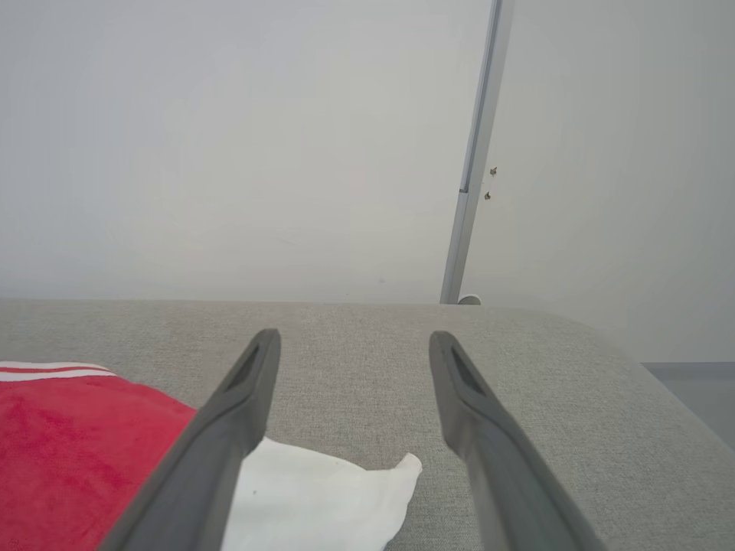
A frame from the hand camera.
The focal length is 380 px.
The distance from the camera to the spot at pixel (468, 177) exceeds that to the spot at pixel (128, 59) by 14.0 centimeters.
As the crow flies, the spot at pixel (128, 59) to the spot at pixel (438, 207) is 42.5 centimeters.
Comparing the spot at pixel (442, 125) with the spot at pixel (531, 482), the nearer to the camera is the spot at pixel (531, 482).
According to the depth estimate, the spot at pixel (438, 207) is 54.7 centimeters from the camera.
